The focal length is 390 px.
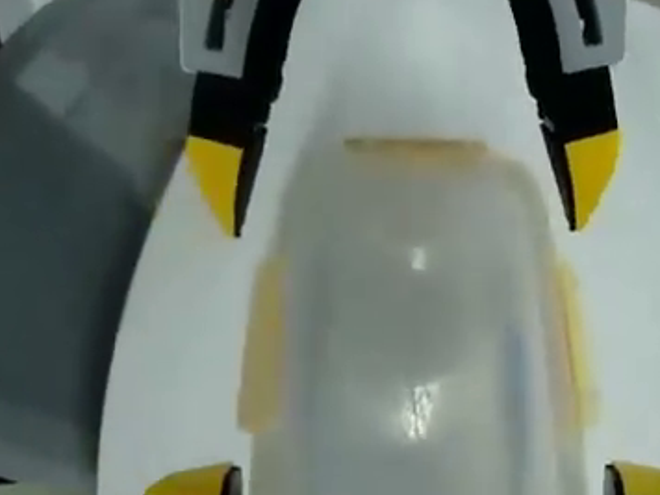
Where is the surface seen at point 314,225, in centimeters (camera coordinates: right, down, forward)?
(-1.0, -1.4, 24.2)

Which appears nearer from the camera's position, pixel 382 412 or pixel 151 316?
pixel 382 412

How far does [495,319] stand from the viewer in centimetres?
19.3

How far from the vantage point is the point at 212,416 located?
0.633ft

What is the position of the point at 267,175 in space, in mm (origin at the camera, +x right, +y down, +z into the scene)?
(-44, -50, 269)

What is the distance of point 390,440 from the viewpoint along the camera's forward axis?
0.564 ft

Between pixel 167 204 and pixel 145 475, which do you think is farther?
pixel 167 204

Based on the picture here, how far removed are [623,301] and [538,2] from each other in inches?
7.30

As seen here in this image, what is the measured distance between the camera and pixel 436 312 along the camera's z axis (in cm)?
20.1

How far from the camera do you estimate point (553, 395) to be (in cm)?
16.6

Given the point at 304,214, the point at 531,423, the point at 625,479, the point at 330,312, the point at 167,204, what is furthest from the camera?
the point at 167,204

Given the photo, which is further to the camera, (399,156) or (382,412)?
(399,156)

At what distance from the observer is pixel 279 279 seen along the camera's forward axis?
22.7cm

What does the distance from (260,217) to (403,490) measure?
17.9 centimetres

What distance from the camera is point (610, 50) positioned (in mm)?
79

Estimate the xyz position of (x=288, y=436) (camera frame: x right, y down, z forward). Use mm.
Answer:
(-25, 93, 182)

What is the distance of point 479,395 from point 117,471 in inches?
8.50

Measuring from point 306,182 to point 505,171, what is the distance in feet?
0.436

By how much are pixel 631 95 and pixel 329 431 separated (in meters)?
0.387

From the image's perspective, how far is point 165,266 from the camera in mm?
246

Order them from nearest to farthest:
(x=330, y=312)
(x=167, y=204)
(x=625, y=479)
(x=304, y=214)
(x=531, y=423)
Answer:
1. (x=625, y=479)
2. (x=531, y=423)
3. (x=330, y=312)
4. (x=304, y=214)
5. (x=167, y=204)

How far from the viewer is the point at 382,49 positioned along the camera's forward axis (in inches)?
13.19

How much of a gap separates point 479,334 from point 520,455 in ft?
0.221
